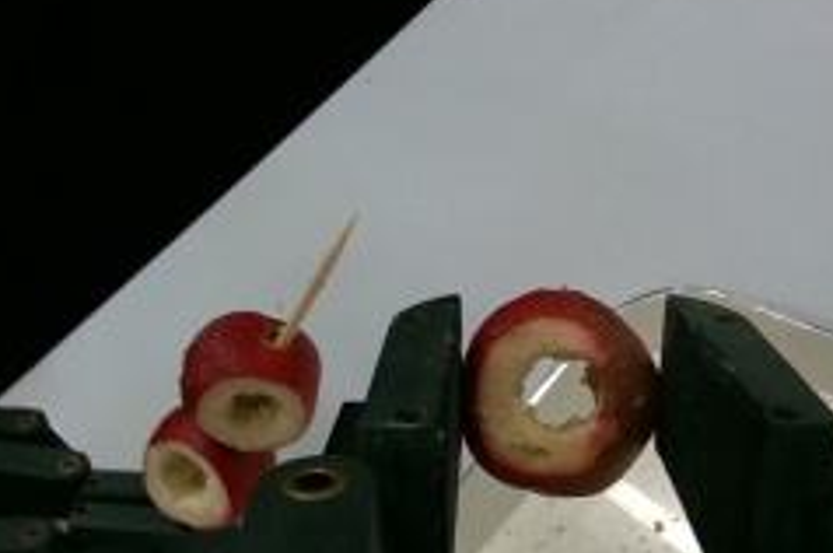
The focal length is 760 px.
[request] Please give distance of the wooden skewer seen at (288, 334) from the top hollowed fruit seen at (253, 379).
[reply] 1.2 centimeters.
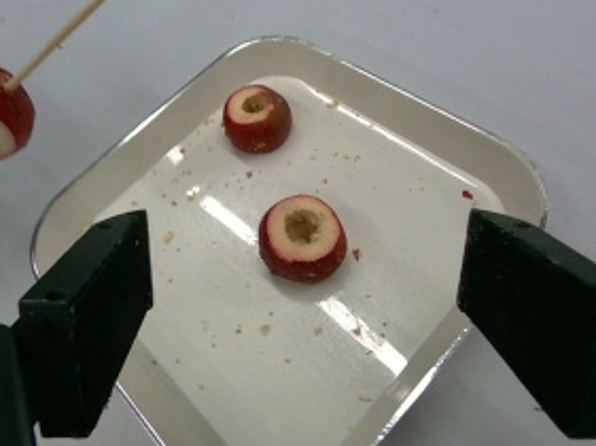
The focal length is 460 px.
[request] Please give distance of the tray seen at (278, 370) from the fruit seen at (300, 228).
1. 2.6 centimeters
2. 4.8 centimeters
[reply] 2.
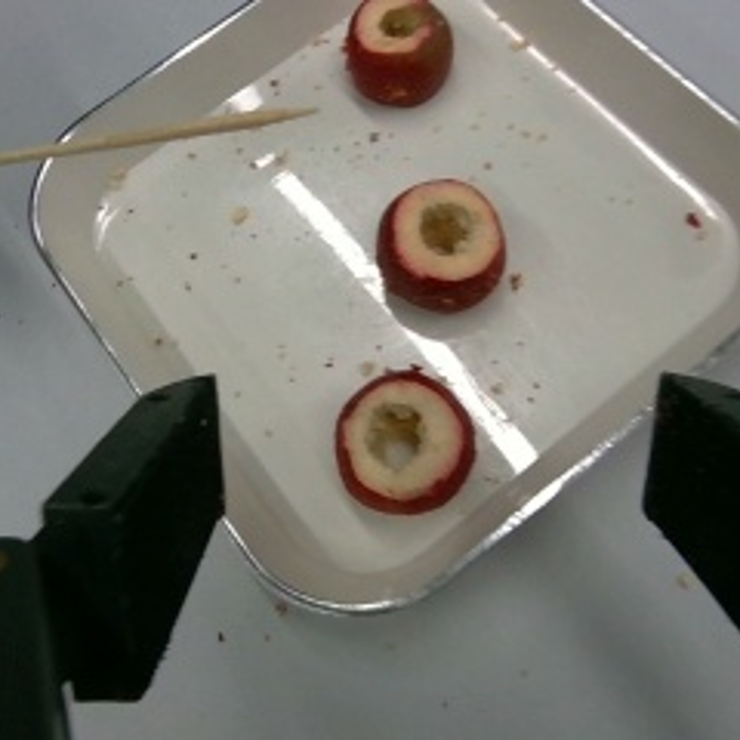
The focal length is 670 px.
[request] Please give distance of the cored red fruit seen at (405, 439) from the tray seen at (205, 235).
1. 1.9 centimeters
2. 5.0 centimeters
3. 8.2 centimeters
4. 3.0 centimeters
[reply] 3.
